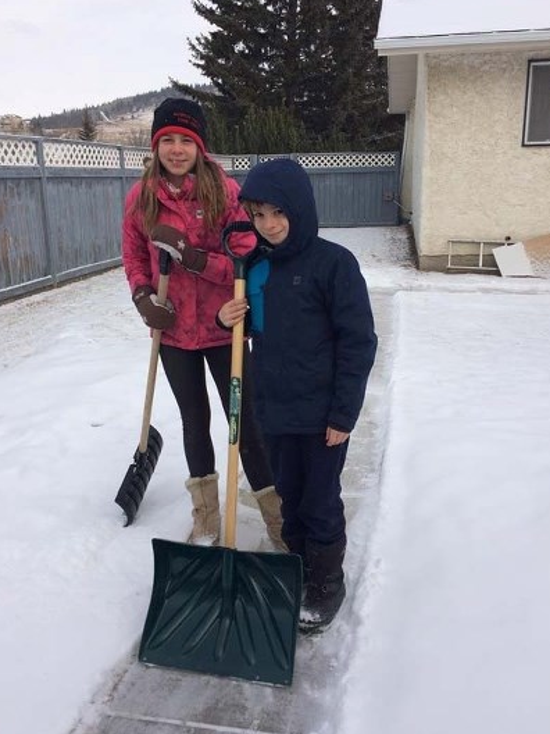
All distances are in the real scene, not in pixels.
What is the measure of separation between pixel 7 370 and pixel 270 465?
3.36m

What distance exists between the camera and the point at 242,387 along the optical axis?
242cm

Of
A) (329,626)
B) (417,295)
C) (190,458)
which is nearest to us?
(329,626)

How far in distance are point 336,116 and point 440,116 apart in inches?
527

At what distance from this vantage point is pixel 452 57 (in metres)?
8.44

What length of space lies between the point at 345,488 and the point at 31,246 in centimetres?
628

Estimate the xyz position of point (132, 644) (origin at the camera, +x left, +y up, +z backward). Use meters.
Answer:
(0.49, -0.94, -2.19)

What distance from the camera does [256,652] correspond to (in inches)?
81.4

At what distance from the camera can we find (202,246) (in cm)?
247

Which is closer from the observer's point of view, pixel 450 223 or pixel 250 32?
pixel 450 223

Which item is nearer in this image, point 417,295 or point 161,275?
point 161,275

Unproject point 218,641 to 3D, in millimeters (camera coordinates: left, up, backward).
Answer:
(183, -893, -2100)

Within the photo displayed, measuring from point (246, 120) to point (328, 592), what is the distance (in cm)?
1807

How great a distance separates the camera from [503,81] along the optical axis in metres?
8.47

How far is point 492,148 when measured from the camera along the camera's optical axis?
8.60 m

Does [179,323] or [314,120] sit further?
[314,120]

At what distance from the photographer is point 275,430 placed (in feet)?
7.19

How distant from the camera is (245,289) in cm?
216

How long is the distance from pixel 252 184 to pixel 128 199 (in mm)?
737

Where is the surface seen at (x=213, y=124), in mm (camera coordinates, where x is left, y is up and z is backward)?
(1776, 6966, -18269)

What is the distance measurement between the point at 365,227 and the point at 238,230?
45.1 feet

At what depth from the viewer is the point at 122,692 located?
2.00 metres

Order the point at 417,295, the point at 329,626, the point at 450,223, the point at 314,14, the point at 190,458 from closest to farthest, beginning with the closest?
1. the point at 329,626
2. the point at 190,458
3. the point at 417,295
4. the point at 450,223
5. the point at 314,14
